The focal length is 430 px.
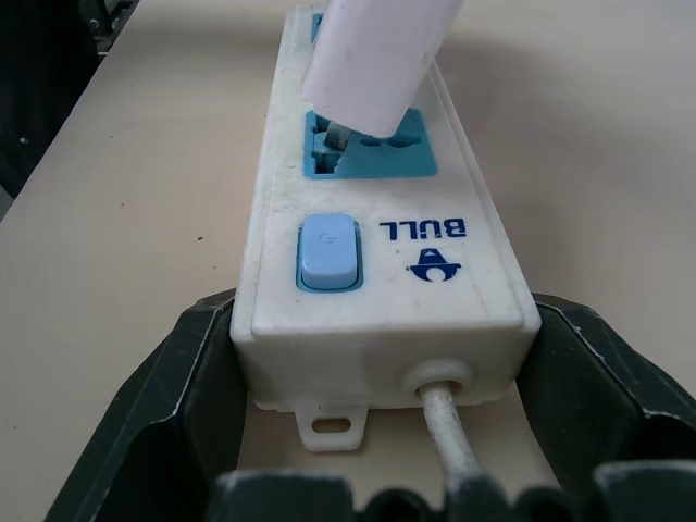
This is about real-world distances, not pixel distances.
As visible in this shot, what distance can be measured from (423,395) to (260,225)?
0.152ft

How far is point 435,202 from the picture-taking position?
0.091 meters

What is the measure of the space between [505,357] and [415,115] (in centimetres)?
6.7

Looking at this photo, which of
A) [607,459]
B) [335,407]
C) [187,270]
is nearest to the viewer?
[607,459]

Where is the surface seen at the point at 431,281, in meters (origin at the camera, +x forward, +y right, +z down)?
(0.077, 0.016, 0.004)

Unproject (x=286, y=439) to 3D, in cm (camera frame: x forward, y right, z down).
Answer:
(9.5, -1.2, 4.0)

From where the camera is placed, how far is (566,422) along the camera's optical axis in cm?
7.2

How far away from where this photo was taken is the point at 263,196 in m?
0.094

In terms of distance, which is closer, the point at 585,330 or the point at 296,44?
the point at 585,330

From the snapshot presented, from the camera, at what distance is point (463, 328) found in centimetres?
7.2

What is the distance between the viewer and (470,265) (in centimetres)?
8.0

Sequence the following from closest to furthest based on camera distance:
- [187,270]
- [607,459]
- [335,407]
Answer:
[607,459] → [335,407] → [187,270]

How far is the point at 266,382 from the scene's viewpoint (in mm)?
80

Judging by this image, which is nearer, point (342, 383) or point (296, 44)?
point (342, 383)

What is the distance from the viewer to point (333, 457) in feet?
0.306

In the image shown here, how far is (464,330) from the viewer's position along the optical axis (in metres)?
0.072

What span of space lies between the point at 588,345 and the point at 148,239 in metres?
0.116

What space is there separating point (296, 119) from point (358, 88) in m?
0.037

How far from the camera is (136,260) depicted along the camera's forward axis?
122 mm

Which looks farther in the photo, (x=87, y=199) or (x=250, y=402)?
(x=87, y=199)

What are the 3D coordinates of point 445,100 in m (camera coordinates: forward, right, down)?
(0.122, 0.029, -0.046)

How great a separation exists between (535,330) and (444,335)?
16 millimetres

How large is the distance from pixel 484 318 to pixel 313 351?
2.9 cm
